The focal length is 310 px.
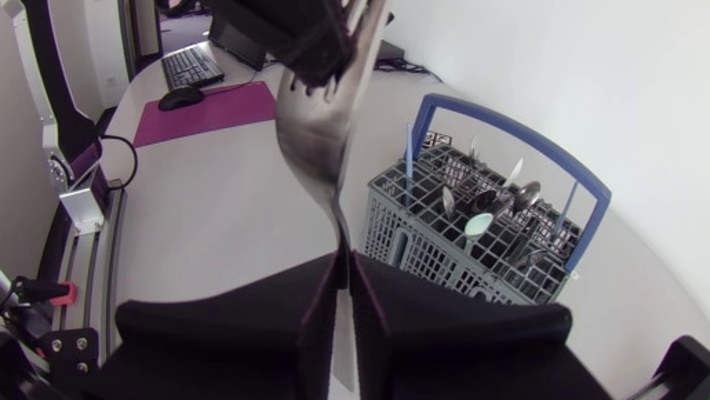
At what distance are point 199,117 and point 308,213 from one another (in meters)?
0.40

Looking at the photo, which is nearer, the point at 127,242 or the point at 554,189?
the point at 127,242

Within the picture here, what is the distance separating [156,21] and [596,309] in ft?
16.19

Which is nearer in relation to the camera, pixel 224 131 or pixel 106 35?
pixel 224 131

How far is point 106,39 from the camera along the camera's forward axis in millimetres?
1743

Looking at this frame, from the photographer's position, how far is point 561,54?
547mm

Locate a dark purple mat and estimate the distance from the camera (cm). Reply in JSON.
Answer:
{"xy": [203, 119], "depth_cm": 63.6}

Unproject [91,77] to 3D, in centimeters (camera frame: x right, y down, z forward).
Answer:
(-222.0, -97.7, 178.8)

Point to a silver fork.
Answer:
(327,124)

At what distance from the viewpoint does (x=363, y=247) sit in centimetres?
41.3

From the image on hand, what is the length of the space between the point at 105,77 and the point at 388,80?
2.58 meters

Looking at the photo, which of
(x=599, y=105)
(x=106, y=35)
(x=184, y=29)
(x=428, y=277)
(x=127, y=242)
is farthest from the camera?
(x=184, y=29)

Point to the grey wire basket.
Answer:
(473, 243)

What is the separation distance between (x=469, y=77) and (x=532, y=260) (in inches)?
28.94

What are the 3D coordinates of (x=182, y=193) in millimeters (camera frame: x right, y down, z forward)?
(-280, -6, 456)

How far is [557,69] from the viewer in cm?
57.2

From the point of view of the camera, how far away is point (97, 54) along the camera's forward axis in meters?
1.76

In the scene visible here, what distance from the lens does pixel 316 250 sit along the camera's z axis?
40.5 cm

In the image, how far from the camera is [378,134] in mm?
644

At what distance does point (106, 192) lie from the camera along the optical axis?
364mm
